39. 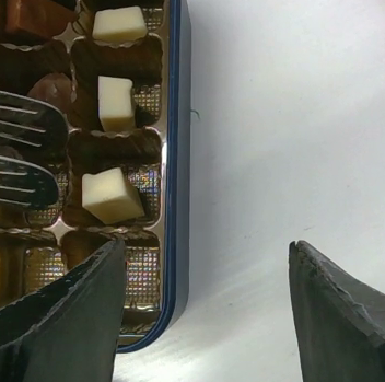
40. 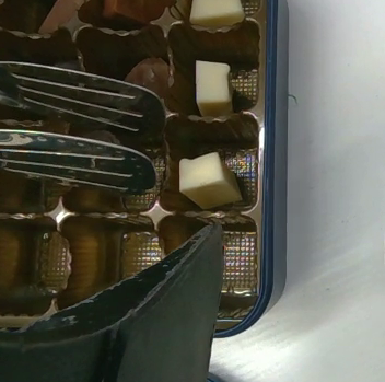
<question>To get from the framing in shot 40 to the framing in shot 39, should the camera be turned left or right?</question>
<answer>Right.</answer>
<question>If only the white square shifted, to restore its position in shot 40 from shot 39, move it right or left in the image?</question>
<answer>Right.</answer>
